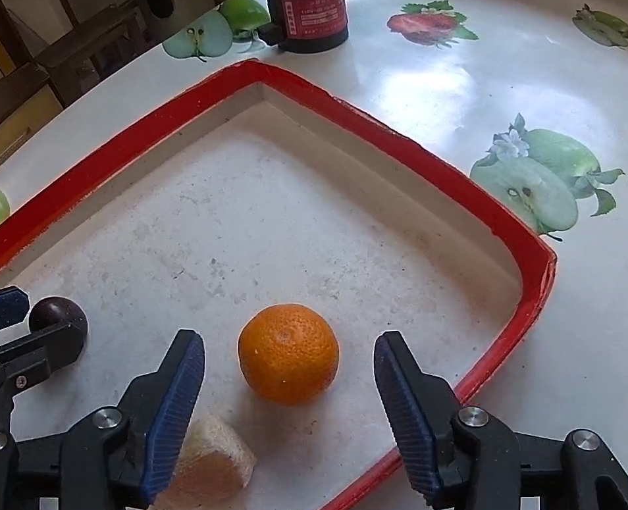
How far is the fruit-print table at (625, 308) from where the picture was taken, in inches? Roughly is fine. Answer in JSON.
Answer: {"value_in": 6}
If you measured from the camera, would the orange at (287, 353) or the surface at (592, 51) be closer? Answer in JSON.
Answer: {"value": "orange at (287, 353)"}
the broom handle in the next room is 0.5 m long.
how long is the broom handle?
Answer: the broom handle is 0.5 m long.
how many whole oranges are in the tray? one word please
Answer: one
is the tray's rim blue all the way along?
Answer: no, the rim is red
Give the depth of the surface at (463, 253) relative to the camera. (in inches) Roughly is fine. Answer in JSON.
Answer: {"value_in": 7}
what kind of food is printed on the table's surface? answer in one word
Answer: fruit
